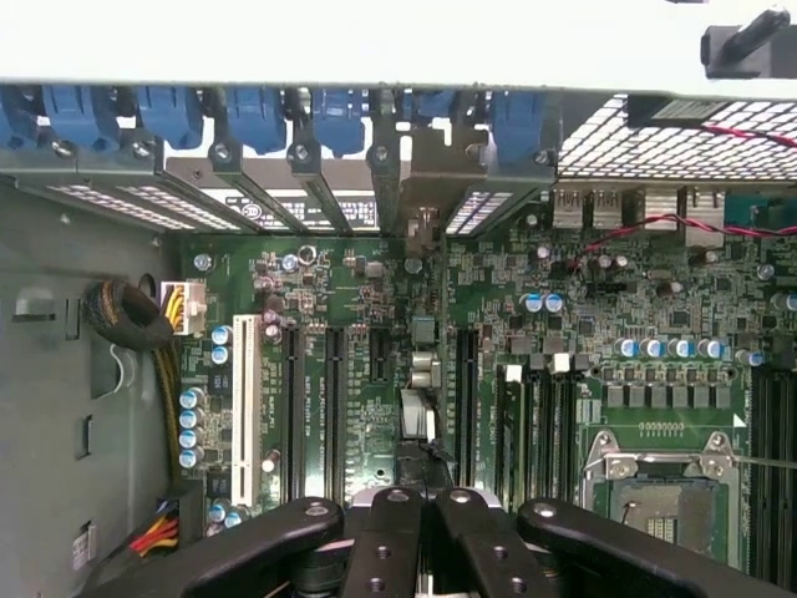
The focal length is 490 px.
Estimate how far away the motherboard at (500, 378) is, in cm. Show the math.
Actual size ≈ 29.0 cm
Endpoints: (183, 356), (787, 398)
Apparent size = √((787 - 183)² + (398 - 356)²) = 605 px
Depth = focal length × actual size / apparent size = 490 × 29.0 / 605 = 23.5 cm
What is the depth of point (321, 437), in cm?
23.3
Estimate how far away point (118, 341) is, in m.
0.17
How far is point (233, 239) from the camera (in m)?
0.23
